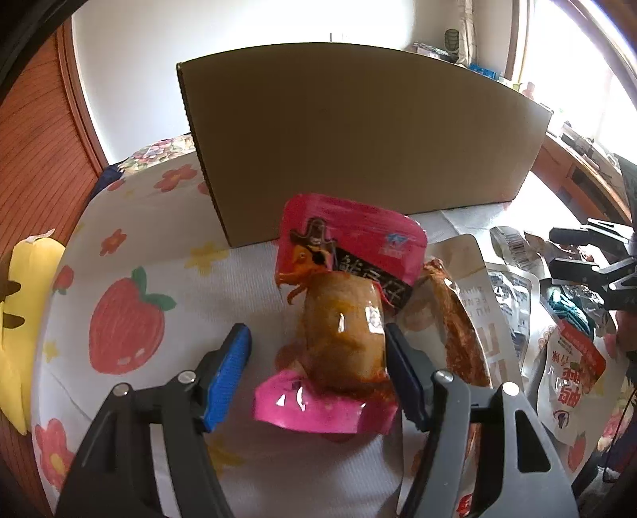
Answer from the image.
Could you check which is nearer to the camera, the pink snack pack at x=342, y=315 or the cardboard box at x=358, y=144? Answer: Pretty sure it's the pink snack pack.
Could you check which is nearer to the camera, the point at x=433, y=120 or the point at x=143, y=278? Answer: Pretty sure it's the point at x=433, y=120.
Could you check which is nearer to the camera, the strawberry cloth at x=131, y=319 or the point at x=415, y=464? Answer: Pretty sure it's the point at x=415, y=464.
